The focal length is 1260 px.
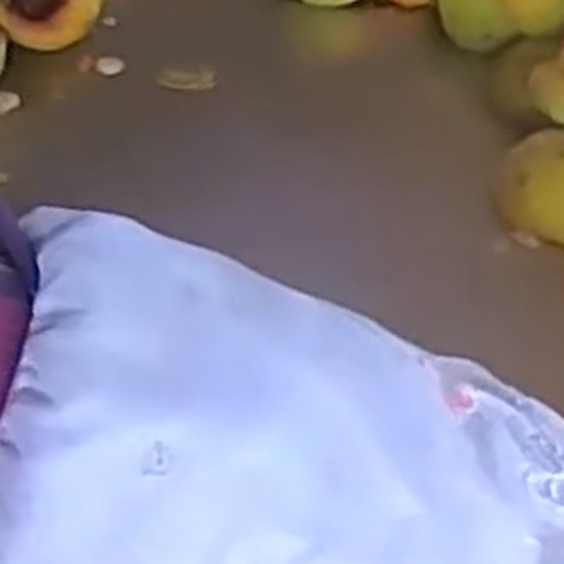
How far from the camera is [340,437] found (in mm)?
301

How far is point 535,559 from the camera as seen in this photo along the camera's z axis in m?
0.336

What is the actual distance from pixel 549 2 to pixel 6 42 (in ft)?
0.908

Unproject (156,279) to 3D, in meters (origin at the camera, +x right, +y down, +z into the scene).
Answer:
(-0.029, -0.001, 0.292)

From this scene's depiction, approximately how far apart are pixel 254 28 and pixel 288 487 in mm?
473

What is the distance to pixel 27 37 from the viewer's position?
63.2cm

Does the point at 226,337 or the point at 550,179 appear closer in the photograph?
the point at 226,337

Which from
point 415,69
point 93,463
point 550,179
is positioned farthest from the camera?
point 415,69

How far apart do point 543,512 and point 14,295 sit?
0.157m

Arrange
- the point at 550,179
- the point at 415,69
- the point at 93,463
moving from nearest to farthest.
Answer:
the point at 93,463 → the point at 550,179 → the point at 415,69

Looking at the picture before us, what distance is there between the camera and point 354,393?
1.007 feet

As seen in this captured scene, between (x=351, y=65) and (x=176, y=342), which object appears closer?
(x=176, y=342)

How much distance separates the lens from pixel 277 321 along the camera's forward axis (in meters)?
0.309

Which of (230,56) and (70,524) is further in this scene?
(230,56)

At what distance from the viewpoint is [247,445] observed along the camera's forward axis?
0.288 m

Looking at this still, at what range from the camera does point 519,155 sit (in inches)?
24.78

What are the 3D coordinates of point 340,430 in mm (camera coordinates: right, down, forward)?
(14, 35, 301)

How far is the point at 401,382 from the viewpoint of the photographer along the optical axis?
319 mm

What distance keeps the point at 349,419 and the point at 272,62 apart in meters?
0.457

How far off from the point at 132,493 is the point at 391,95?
477mm

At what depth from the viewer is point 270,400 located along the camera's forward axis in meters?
0.294

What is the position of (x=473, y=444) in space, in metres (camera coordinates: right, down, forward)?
(0.051, 0.043, 0.335)

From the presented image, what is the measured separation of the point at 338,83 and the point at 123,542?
0.483 m
